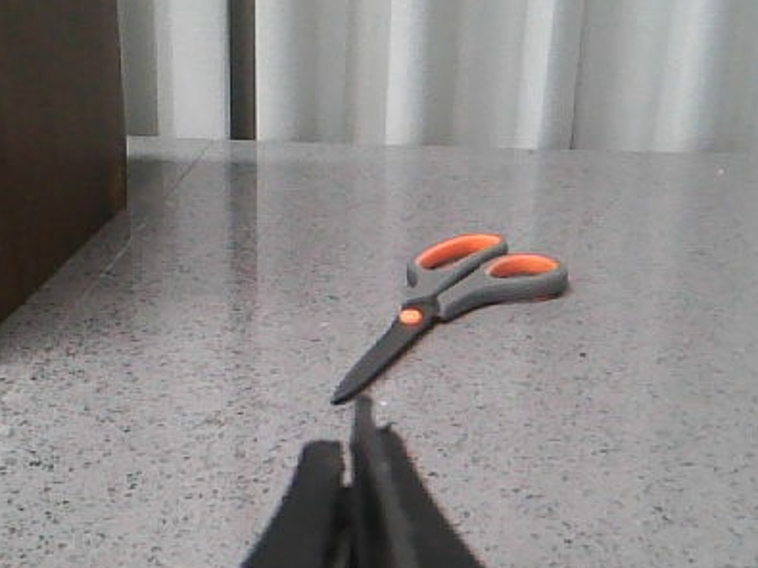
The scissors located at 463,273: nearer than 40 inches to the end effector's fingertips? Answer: Yes.
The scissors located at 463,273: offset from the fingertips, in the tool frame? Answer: 2.3 inches right, 4.5 inches down, 14.2 inches forward.
